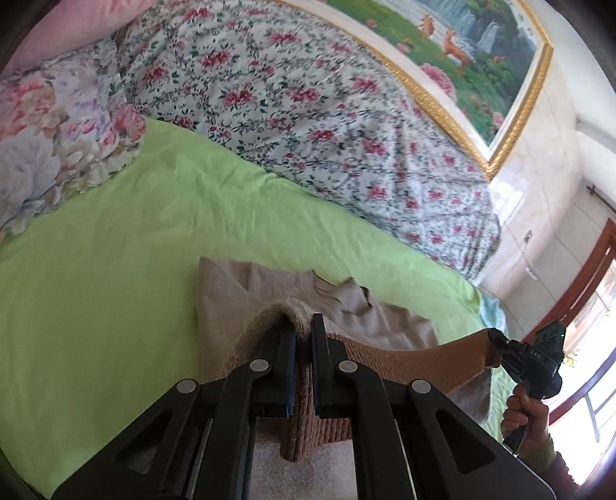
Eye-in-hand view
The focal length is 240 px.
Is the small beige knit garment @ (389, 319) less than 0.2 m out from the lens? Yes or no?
no
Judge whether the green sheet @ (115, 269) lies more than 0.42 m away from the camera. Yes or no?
no
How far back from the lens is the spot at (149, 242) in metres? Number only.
0.274
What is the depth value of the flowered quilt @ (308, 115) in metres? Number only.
0.393
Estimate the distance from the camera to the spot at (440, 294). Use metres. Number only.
0.669
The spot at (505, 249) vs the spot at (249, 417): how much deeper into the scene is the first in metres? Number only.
1.090
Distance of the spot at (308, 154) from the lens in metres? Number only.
0.445
